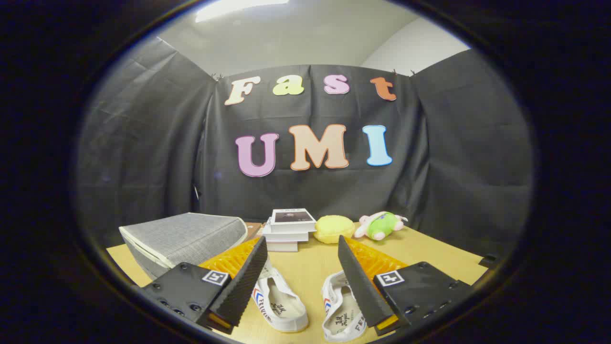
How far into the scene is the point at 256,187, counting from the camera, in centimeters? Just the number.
99.0
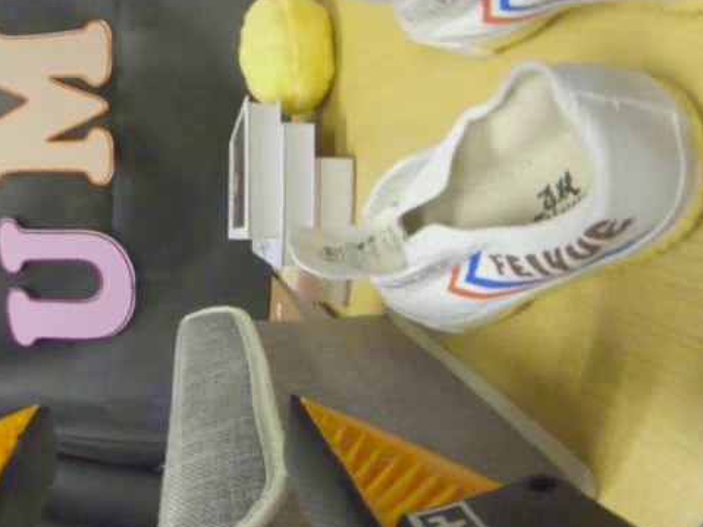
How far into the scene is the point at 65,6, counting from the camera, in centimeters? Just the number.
71.4
